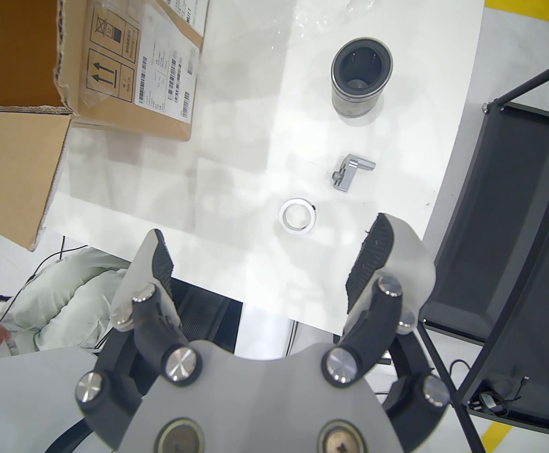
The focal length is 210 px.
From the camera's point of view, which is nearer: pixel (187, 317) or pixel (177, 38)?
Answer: pixel (177, 38)
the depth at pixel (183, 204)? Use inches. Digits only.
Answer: 13.3
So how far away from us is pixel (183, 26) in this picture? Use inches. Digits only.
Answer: 9.0
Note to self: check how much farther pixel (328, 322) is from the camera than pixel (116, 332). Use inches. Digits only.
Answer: 9.2
